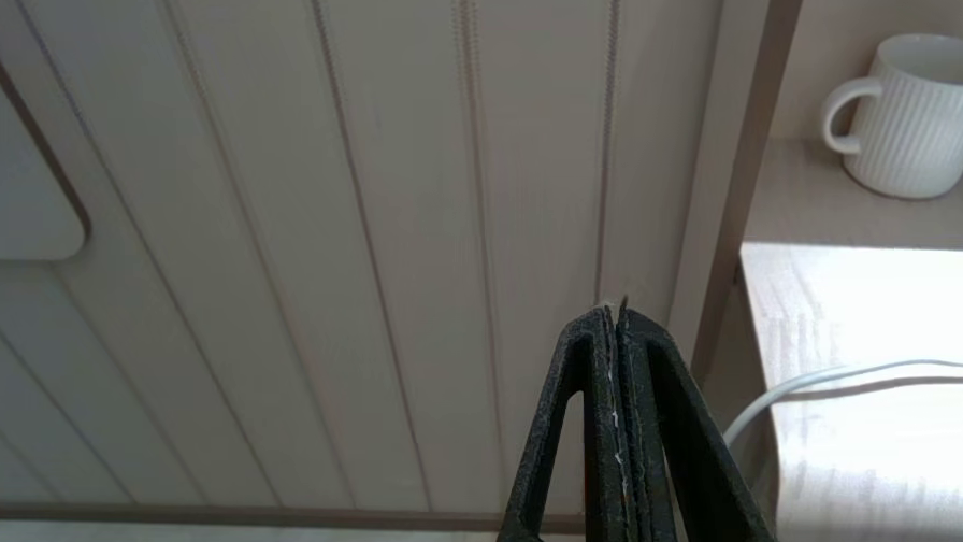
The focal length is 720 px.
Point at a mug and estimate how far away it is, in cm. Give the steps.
Position in the image: (930, 91)
Endpoints: (868, 188), (944, 36)
Apparent size = √((944 − 868)² + (188 − 36)²) = 170 px
Actual size ≈ 13.3 cm
Distance = focal length × actual size / apparent size = 720 × 13.3 / 170 = 56.3 cm
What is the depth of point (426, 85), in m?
0.68
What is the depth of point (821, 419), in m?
0.44
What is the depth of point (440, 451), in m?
1.13
